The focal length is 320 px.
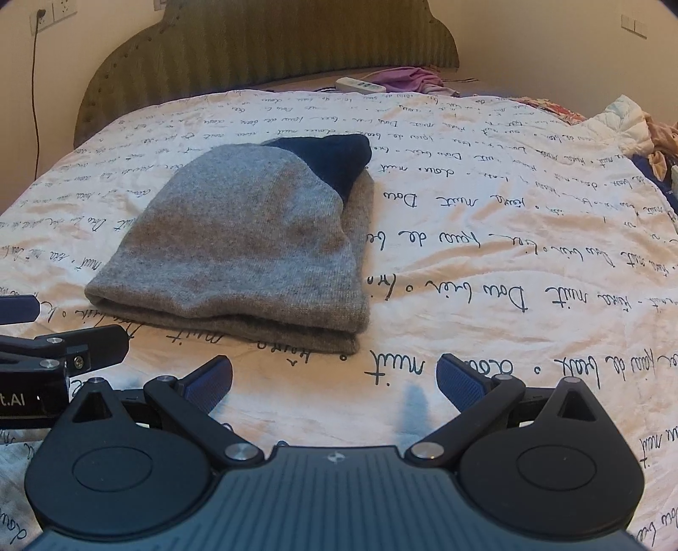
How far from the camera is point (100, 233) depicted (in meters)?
0.276

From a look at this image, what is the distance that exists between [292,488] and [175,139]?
1.915ft

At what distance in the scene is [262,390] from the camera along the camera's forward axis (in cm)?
16.9

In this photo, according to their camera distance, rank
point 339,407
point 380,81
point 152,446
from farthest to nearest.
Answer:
point 380,81 > point 339,407 > point 152,446

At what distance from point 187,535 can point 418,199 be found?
1.027 ft

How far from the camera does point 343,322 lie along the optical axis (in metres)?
0.170

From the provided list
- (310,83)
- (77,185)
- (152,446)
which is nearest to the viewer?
(152,446)

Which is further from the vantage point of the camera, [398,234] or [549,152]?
[549,152]

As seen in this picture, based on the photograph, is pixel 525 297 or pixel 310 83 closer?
pixel 525 297

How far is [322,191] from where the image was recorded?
24.8 centimetres

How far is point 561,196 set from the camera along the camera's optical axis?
1.047 ft

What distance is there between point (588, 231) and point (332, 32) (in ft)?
4.279

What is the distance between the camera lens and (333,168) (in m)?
0.277

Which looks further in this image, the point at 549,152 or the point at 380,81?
the point at 380,81

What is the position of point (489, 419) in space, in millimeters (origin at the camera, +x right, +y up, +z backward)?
(36, -32, -64)

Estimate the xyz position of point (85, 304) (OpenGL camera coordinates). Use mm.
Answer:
(-210, -17, -204)

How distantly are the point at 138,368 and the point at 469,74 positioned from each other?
7.452 feet

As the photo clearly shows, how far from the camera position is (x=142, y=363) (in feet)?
0.576

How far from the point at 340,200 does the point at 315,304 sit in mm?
103

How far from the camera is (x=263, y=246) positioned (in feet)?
0.718

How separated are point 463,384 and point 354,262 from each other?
0.367 ft

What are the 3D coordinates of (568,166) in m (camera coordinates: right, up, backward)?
(0.384, 0.194, -0.389)

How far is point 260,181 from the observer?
249 millimetres
